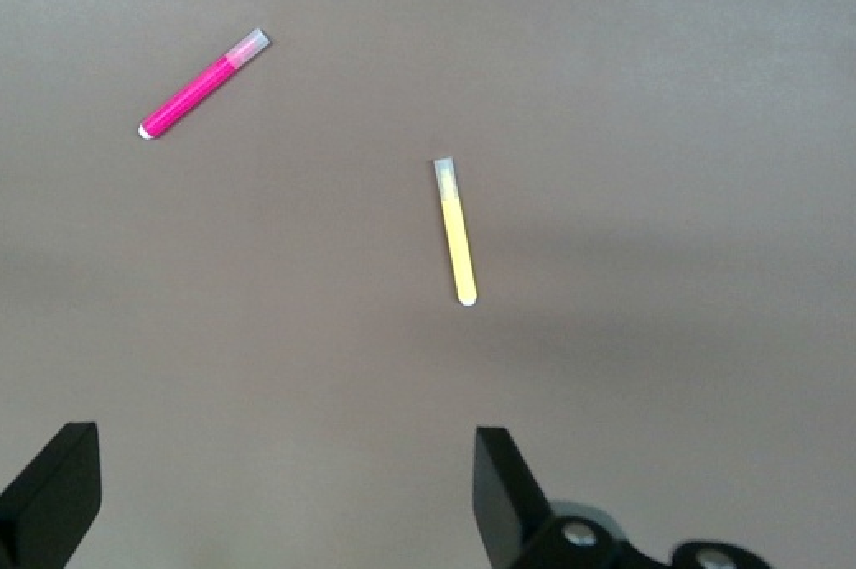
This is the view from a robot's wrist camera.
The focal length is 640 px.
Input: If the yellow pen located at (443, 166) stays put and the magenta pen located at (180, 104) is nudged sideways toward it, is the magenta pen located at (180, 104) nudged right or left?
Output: right
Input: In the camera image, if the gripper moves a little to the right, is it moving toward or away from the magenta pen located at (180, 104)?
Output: away from
